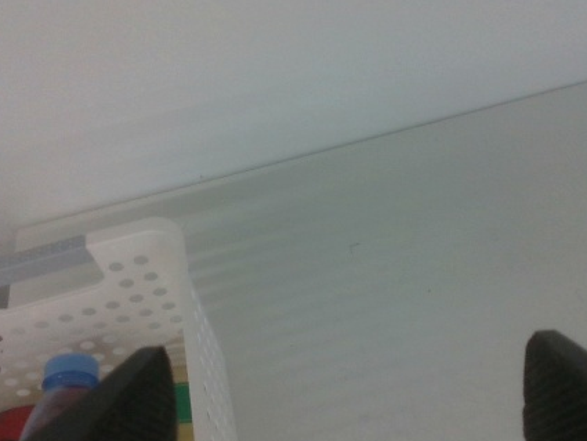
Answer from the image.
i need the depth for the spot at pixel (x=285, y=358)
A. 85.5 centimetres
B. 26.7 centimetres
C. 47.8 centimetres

C.

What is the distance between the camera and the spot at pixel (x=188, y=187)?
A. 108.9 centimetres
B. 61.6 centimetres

B.

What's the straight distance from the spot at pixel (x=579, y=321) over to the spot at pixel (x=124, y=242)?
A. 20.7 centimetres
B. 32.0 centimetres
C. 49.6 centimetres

B.

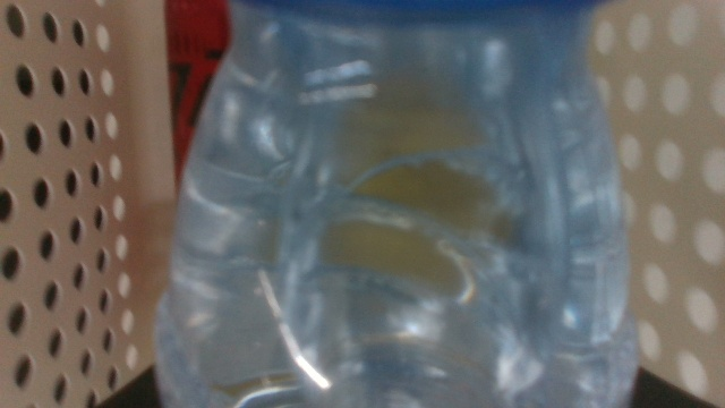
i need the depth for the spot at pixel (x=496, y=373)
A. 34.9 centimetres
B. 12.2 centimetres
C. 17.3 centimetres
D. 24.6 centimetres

B.

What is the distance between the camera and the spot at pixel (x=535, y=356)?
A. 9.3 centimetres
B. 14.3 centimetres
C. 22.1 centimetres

A.

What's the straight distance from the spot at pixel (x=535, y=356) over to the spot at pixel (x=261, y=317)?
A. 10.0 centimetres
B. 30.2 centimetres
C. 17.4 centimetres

A.

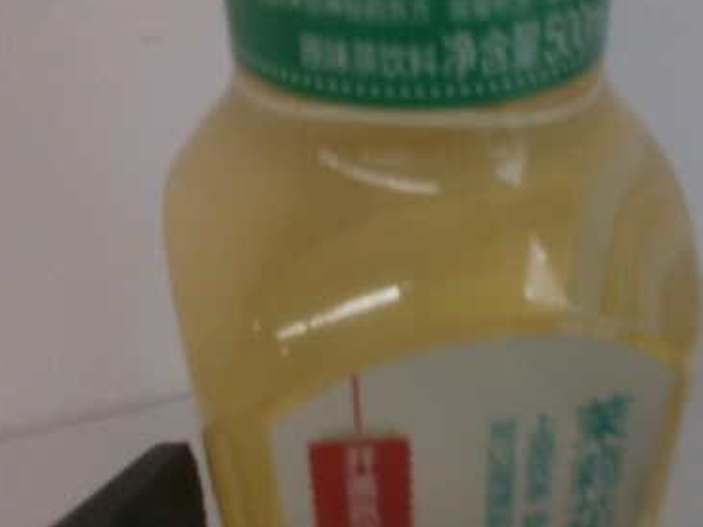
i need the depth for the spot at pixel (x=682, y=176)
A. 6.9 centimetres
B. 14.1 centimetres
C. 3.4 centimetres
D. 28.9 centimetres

D.

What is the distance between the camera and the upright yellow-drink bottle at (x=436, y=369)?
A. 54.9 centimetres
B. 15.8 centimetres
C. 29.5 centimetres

C.

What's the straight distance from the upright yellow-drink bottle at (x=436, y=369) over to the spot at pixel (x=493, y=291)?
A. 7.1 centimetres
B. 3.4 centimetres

B.

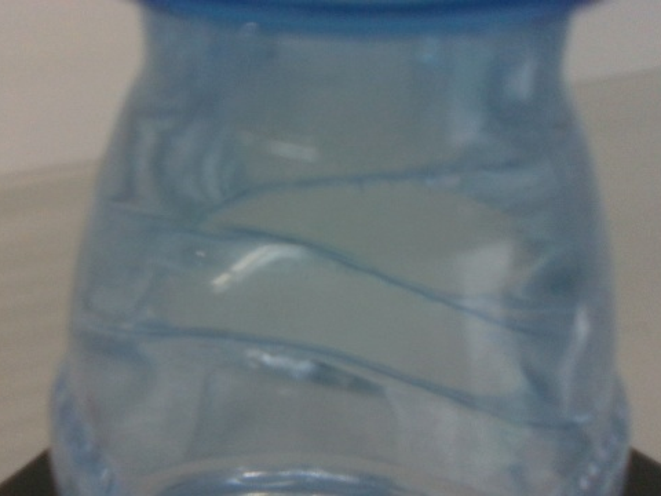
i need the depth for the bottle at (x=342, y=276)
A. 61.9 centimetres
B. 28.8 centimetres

B.

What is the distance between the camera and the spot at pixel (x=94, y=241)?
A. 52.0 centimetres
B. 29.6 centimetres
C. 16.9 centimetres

B.

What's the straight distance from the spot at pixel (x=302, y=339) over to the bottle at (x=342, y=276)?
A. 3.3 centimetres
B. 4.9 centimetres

B.

